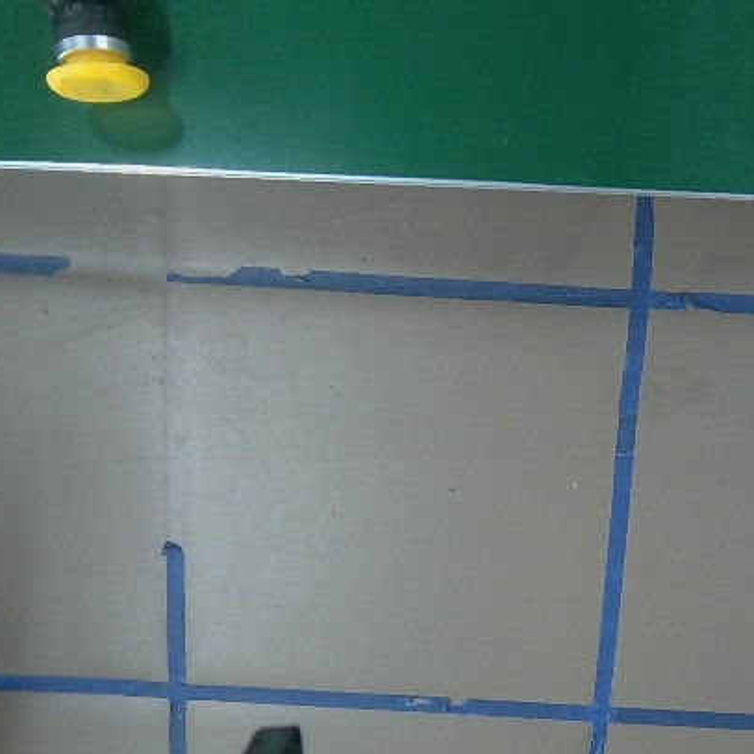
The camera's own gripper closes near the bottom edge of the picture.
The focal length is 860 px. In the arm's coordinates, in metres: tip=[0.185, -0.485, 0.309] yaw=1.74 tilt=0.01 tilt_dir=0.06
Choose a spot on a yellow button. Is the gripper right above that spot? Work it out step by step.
Yellow button: at (95, 76)
Spot straight below the gripper: (520, 465)
Gap right in the picture ≈ -0.170 m
Gap up in the picture ≈ 0.178 m
Picture right, in the arm's axes = (cos(yaw), sin(yaw)) = (cos(1.74), sin(1.74)) = (-0.168, 0.986)
Picture up, in the arm's axes = (-sin(yaw), cos(yaw)) = (-0.986, -0.168)
Move = gap right * picture right + gap up * picture up = -0.170 * (-0.168, 0.986) + 0.178 * (-0.986, -0.168) = (-0.147, -0.198) m
Target = tip + move = (0.185, -0.485) + (-0.147, -0.198) = (0.038, -0.683) m
Length of the move = sqrt((-0.147)^2 + (-0.198)^2) = 0.247 m
Lined up (within 0.02 m)? 0.247 >= 0.02, so no
